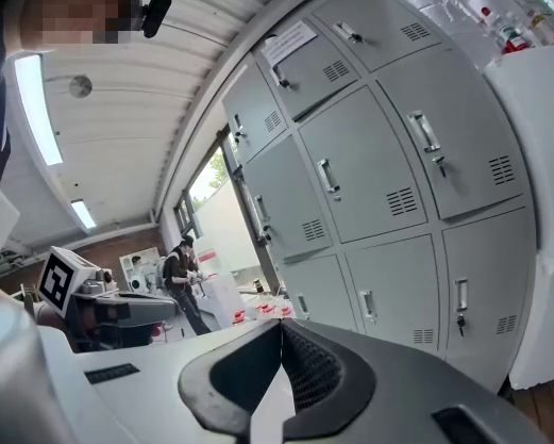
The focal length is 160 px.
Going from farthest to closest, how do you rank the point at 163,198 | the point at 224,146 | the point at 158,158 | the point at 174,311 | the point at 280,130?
the point at 163,198 → the point at 158,158 → the point at 224,146 → the point at 280,130 → the point at 174,311

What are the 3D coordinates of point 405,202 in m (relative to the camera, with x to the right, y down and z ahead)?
(0.341, -0.058, 0.357)

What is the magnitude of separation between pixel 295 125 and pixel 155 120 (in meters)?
2.17

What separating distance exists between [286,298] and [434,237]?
1.53 m

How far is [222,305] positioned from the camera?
1527 millimetres

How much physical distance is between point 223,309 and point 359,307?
4.849 ft

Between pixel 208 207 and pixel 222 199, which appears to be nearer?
pixel 222 199

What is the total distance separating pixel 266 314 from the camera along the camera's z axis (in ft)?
4.07

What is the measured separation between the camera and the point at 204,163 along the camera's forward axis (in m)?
2.41

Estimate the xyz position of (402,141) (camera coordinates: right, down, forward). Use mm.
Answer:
(324, -222, 336)

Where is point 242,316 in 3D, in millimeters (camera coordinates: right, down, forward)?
(-320, 851, 1303)

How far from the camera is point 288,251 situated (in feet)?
2.01

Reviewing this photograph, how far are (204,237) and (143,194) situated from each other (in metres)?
2.46

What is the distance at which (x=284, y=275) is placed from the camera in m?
0.69

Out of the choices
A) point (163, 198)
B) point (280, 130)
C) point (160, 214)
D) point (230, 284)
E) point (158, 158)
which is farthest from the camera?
point (160, 214)

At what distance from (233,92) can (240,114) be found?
0.17 meters

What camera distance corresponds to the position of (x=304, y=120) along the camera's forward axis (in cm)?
51.0

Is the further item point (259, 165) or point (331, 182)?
point (259, 165)

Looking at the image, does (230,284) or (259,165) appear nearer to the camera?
(259,165)

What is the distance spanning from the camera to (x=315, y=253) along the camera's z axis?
1.869 ft

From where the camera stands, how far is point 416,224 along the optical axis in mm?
345

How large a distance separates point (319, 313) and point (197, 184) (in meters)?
2.89

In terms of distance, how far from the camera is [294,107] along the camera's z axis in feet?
1.67
